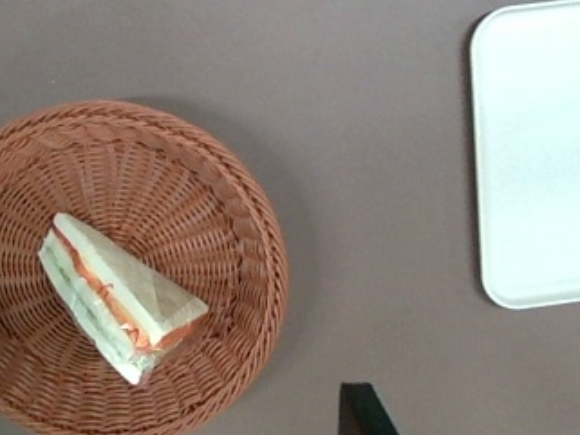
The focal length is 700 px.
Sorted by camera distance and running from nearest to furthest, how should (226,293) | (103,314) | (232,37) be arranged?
(103,314)
(232,37)
(226,293)

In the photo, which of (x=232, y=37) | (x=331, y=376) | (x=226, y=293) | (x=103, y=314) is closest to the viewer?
(x=103, y=314)

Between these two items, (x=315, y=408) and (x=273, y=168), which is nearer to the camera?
(x=273, y=168)

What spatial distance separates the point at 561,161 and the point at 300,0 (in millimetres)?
265

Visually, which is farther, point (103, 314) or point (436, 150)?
point (436, 150)

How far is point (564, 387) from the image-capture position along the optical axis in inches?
27.16

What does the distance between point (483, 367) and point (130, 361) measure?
0.34m

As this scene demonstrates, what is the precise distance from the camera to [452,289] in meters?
0.65

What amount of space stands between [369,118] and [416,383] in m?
0.25

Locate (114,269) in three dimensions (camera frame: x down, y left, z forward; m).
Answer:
(0.039, 0.133, 0.525)

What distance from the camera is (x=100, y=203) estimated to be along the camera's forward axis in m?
0.57

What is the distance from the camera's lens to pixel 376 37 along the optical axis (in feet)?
1.90

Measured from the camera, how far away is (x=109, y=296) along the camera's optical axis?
1.691 ft

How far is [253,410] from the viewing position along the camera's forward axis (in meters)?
0.66

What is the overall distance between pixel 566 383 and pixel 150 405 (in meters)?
0.39

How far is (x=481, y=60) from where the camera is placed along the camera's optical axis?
592 millimetres

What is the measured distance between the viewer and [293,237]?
61.9 cm

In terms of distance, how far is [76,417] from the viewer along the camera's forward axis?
59.6cm

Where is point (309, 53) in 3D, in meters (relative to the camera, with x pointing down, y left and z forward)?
(-0.136, -0.016, 0.575)

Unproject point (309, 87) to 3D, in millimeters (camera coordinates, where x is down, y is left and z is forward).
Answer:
(-109, -16, 583)

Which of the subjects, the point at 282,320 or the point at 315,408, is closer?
the point at 282,320

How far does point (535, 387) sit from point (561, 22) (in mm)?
333

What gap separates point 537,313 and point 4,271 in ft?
1.56
